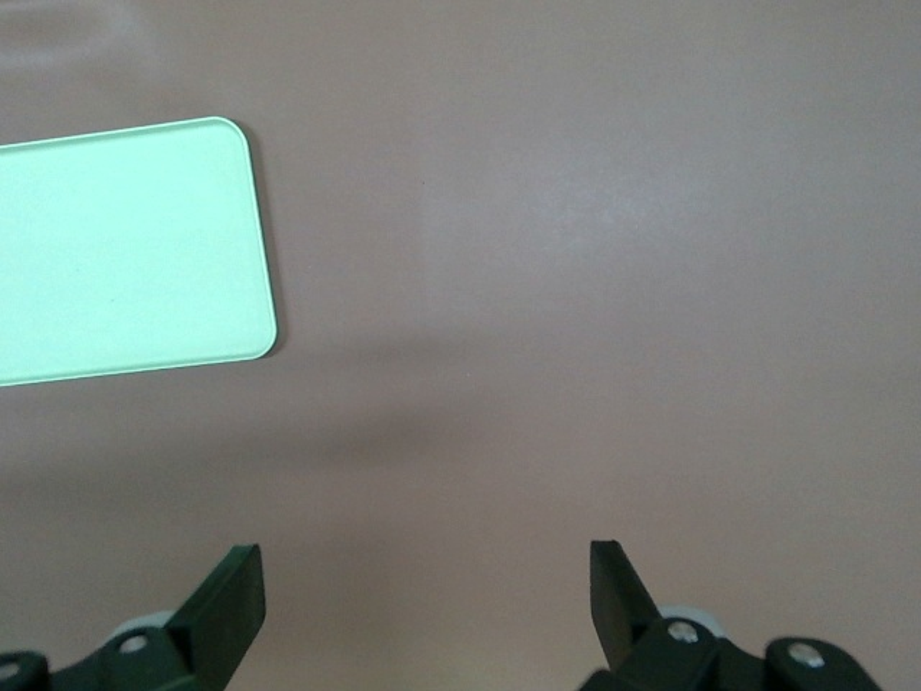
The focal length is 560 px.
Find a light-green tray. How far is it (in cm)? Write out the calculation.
Pixel: (133, 251)
Opposite edges: (114, 132), (139, 371)
Apparent size = sqrt((139 - 114)**2 + (371 - 132)**2) = 240 px
Actual size ~ 26.8 cm
Depth = focal length * actual size / apparent size = 560 * 26.8 / 240 = 62.5 cm
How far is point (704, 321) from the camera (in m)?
0.602
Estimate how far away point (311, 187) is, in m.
0.606
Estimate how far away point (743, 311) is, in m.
0.598
